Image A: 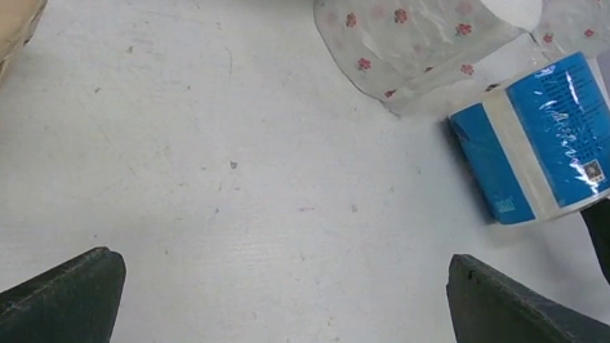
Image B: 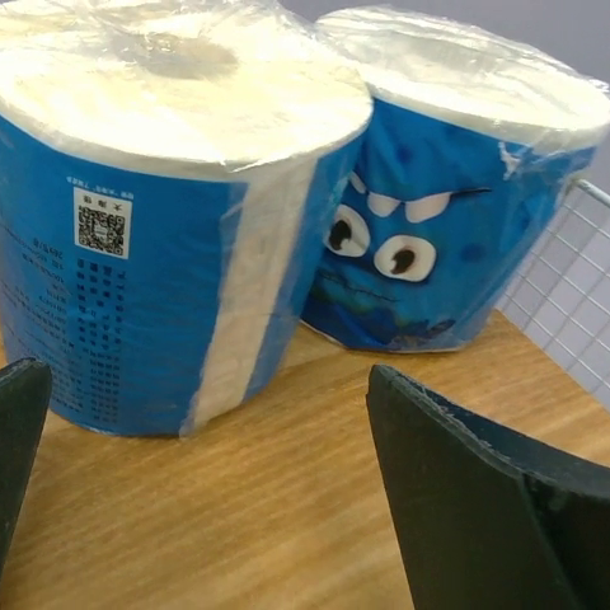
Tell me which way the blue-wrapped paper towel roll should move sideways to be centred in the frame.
right
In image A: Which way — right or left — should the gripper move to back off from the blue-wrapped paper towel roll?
left
